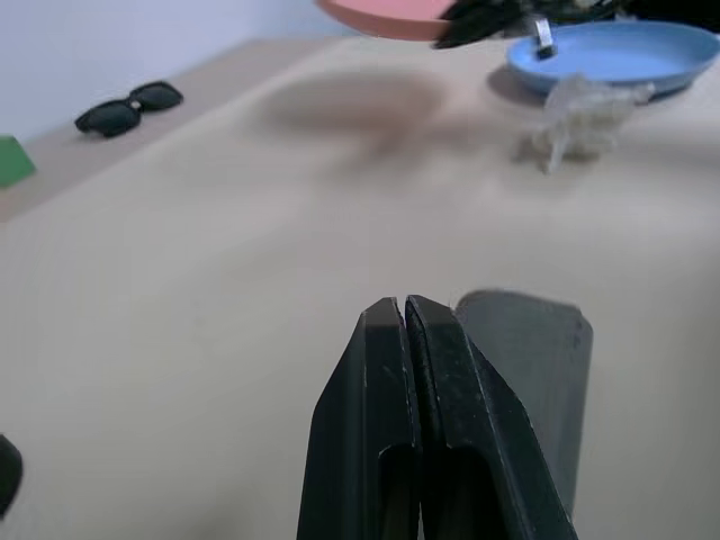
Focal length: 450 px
the point at (552, 457) or the point at (440, 158) nearer camera - The point at (552, 457).
direct distance the point at (378, 330)–the point at (440, 158) - 30 cm.
the point at (457, 218) camera distance - 29 cm.
distance to the point at (464, 215) minus distance to the point at (378, 330) - 21 cm.
